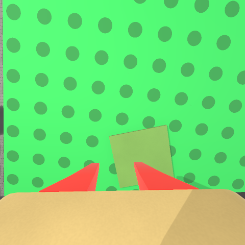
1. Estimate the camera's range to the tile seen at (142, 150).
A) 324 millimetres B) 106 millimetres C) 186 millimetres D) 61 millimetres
C
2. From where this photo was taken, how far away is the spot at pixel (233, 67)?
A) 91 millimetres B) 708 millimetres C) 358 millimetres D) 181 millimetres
D
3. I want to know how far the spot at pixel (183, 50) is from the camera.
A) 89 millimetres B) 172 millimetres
B
